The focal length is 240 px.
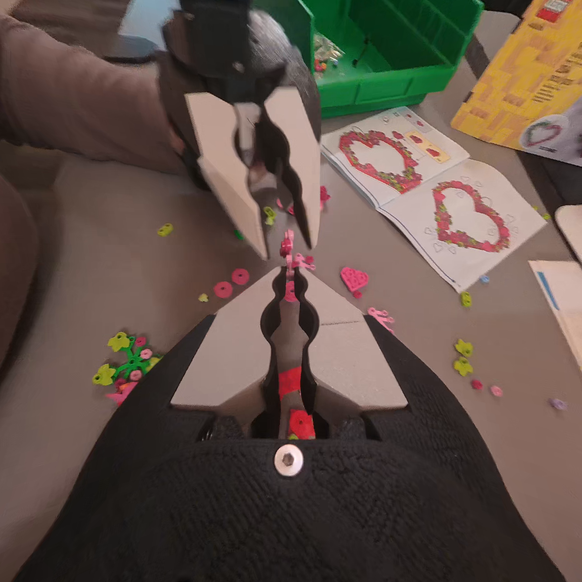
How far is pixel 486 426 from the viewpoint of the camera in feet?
0.655

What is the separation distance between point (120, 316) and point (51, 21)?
110.60 inches

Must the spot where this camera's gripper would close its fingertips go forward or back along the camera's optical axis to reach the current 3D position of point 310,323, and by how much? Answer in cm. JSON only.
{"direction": "back", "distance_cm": 5.2}

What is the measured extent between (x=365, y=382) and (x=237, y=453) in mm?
39

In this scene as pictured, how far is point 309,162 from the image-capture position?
0.475 ft

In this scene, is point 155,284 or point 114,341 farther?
point 155,284

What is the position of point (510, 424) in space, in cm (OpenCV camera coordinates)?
(18.2, 11.1, 20.2)

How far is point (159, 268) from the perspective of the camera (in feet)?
0.743

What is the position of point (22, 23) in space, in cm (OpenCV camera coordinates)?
(-24.2, -24.1, 22.0)

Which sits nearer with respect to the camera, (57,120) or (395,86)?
(57,120)

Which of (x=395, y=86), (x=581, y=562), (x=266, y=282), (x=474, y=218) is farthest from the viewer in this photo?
(x=395, y=86)

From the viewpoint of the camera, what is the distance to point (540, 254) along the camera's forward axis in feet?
0.902

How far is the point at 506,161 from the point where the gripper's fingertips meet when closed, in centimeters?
38.0

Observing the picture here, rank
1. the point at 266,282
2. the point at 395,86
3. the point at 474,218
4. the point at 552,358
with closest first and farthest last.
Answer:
the point at 266,282, the point at 552,358, the point at 474,218, the point at 395,86

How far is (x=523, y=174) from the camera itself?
32.5cm

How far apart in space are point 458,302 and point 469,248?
6.9cm

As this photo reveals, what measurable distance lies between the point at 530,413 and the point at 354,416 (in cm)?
24.6

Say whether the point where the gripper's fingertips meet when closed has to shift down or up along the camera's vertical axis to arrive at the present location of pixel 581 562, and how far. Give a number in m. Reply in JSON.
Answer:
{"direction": "down", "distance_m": 0.204}

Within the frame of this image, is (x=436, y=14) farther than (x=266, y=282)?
Yes

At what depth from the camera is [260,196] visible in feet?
0.885

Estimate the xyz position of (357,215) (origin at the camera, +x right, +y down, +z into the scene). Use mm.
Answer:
(74, -84, 273)

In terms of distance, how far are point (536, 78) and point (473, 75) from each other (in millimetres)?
187

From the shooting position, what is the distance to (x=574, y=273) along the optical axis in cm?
26.8

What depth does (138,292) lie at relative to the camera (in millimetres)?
216

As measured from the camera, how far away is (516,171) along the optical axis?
1.069 ft

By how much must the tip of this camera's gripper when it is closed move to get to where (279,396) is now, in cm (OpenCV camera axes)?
(-0.8, 9.3, 3.2)

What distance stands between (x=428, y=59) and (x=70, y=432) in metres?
0.568
